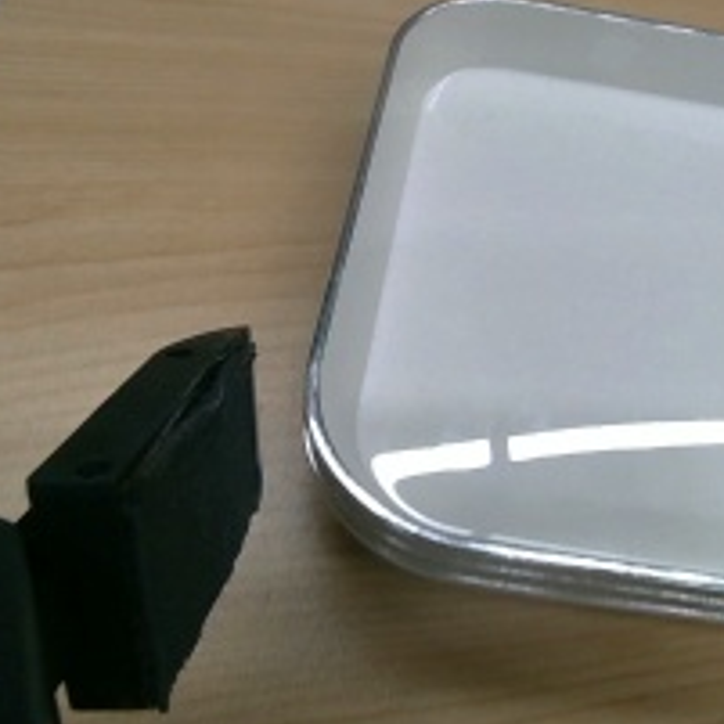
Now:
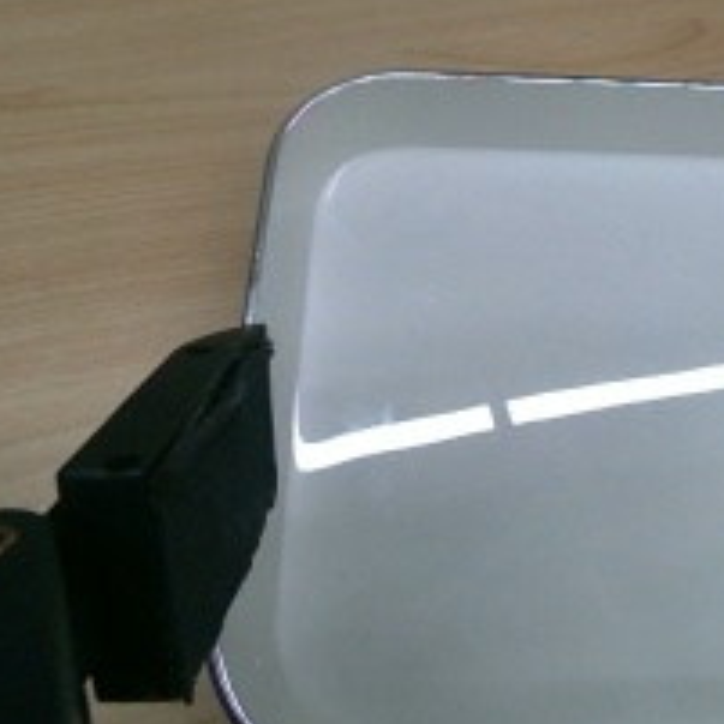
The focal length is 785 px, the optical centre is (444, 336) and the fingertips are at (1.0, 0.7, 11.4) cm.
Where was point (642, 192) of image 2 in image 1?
[714, 142]
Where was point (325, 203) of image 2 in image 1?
[428, 108]
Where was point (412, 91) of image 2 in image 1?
[516, 15]
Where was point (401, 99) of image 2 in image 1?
[506, 21]
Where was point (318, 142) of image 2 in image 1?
[430, 50]
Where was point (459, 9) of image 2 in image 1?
out of view
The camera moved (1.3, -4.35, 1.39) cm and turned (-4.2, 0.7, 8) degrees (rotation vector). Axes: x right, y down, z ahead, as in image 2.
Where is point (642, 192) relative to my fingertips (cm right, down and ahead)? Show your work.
In image 1: (714, 142)
Lens distortion: small
With the camera's turn undone = (714, 142) rotated by (4.2, -0.7, -8) degrees = (675, 45)
Parallax in y = 45 - 192 = -147 px
Pixels from centre = 45 - 336 = -291 px
Depth = (focal length * move down - pixels from centre * move ahead) / parallax = (785 * (-4.35) - (-291) * 1.39) / (-147) = (-3414.75 - (-404.49)) / (-147) = -3010.26 / (-147) = 20.5 cm
Right of the camera = (x - centre x) * depth / focal length = (642 - 444) * 20.5 / 785 = 5.2 cm
Down from the camera = (y - centre y) * depth / focal length = (192 - 336) * 20.5 / 785 = -3.8 cm
From the fingertips = (right, down, depth) - fingertips = (5.2, -3.8, 20.5) - (1.0, 0.7, 11.4) = (4.2, -4.5, 9.1) cm
Between the fingers? no
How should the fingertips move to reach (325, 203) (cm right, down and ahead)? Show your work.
In image 1: (428, 108)
Lens distortion: small
With the camera's turn undone = (428, 108) rotated by (4.2, -0.7, -8) degrees = (381, 49)
Parallax in y = 49 - 203 = -154 px
Pixels from centre = 49 - 336 = -287 px
Depth = (focal length * move down - pixels from centre * move ahead) / parallax = (785 * (-4.35) - (-287) * 1.39) / (-154) = (-3414.75 - (-398.93)) / (-154) = -3015.82 / (-154) = 19.6 cm
Right of the camera = (x - centre x) * depth / focal length = (325 - 444) * 19.6 / 785 = -3.0 cm
Down from the camera = (y - centre y) * depth / focal length = (203 - 336) * 19.6 / 785 = -3.3 cm
From the fingertips = (right, down, depth) - fingertips = (-3.0, -3.3, 19.6) - (1.0, 0.7, 11.4) = (-4.0, -4.0, 8.2) cm
Between the fingers? no
